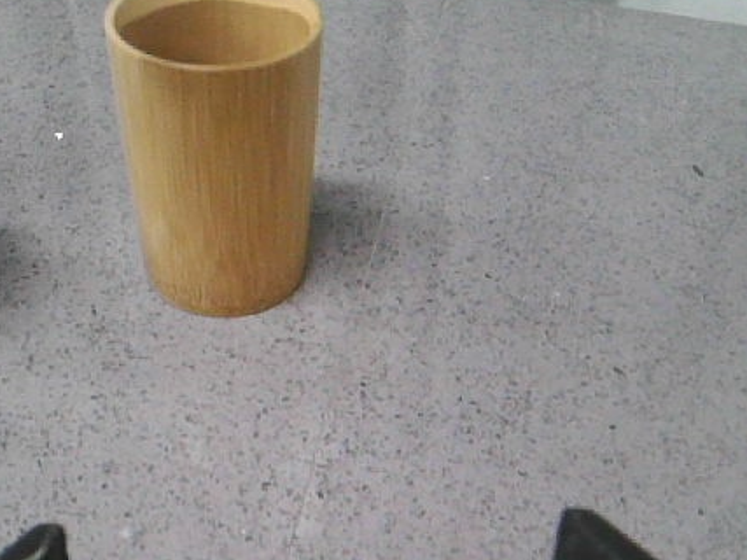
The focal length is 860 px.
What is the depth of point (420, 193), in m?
0.47
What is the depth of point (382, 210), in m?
0.46
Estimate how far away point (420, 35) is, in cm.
58.4
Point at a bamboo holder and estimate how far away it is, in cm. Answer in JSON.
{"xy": [216, 46], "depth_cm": 36.8}
